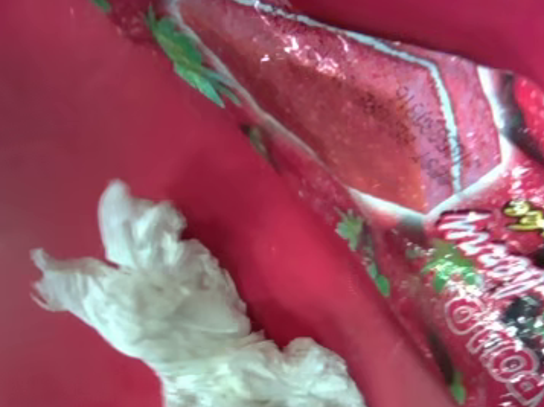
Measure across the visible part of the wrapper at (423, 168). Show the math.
True span ≈ 3.9 cm
Edges: (344, 240), (523, 79)
Span in pixels = √((523 − 344)² + (240 − 79)²) = 241 px
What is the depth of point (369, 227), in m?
0.089
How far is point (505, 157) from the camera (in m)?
0.083
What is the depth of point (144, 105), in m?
0.092
